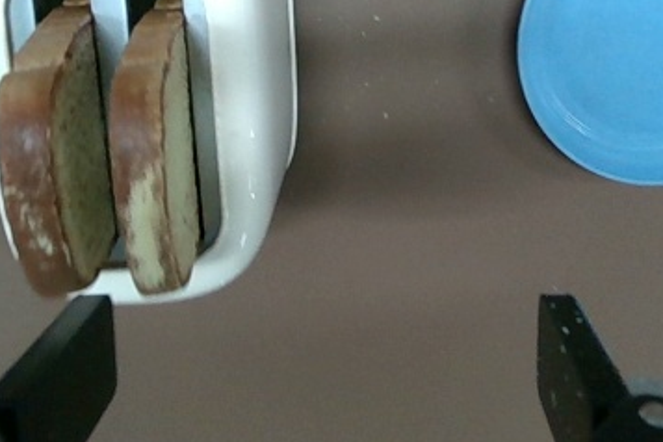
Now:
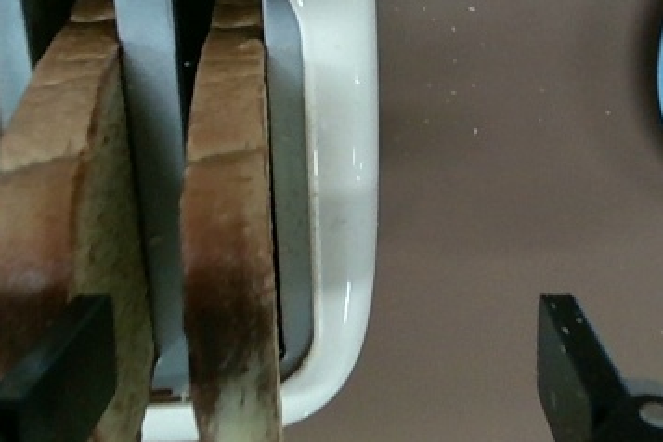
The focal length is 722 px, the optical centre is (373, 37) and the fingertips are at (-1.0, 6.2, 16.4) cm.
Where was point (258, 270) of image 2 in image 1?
[152, 118]
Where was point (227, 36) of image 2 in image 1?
[162, 11]
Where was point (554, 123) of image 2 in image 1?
[447, 108]
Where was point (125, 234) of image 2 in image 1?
[92, 136]
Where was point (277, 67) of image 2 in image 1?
[192, 30]
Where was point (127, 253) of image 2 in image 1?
[93, 147]
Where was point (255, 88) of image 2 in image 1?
[168, 33]
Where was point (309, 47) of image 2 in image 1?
[210, 14]
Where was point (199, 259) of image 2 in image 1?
[120, 110]
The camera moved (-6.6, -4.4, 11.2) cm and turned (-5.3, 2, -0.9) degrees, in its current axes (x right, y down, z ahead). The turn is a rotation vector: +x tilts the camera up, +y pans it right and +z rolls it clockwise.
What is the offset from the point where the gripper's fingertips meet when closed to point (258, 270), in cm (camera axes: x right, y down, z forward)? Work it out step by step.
In image 1: (152, 118)
Lens distortion: small
With the camera's turn undone = (152, 118) rotated by (5.3, -2, 0.9) degrees = (125, 48)
Disparity in y = 48 − 270 = -222 px
Pixels from centre = 48 − 37 = 11 px
Depth = (focal length × move down − pixels from centre × move ahead) / disparity = (722 × (-4.4) − 11 × 11.2) / (-222) = (-3176.8 − 123.2) / (-222) = -3300 / (-222) = 14.9 cm
Right of the camera = (x − centre x) × depth / focal length = (258 − 373) × 14.9 / 722 = -2.4 cm
Down from the camera = (y − centre y) × depth / focal length = (270 − 37) × 14.9 / 722 = 4.8 cm
Offset = (right, down, depth) − fingertips = (-2.4, 4.8, 14.9) − (-1.0, 6.2, 16.4) = (-1.4, -1.4, -1.5) cm
If I closed now, would that point be between the fingertips? maybe
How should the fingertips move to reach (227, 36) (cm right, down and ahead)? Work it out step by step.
In image 1: (162, 11)
Lens distortion: small
With the camera's turn undone = (162, 11) rotated by (5.3, -2, 0.9) degrees = (134, -61)
Disparity in y = -61 − 36 = -97 px
Pixels from centre = -61 − 37 = -98 px
Depth = (focal length × move down − pixels from centre × move ahead) / disparity = (722 × (-4.4) − (-98) × 11.2) / (-97) = (-3176.8 − (-1097.6)) / (-97) = -2079.2 / (-97) = 21.4 cm
Right of the camera = (x − centre x) × depth / focal length = (227 − 373) × 21.4 / 722 = -4.3 cm
Down from the camera = (y − centre y) × depth / focal length = (36 − 37) × 21.4 / 722 = 0.0 cm
Offset = (right, down, depth) − fingertips = (-4.3, 0.0, 21.4) − (-1.0, 6.2, 16.4) = (-3.3, -6.2, 5.0) cm
If I closed now, would that point be between the fingertips? no
